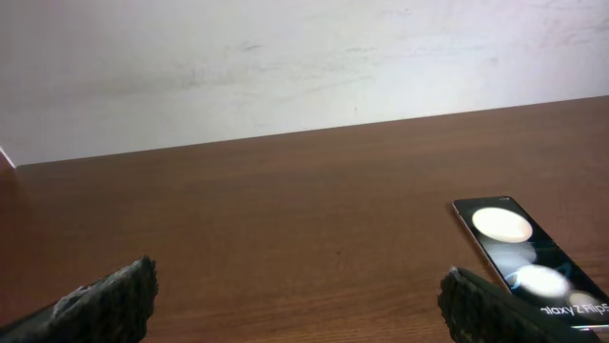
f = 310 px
How far the fingers are from the phone @ 542,276?

Approximately 0.285 m

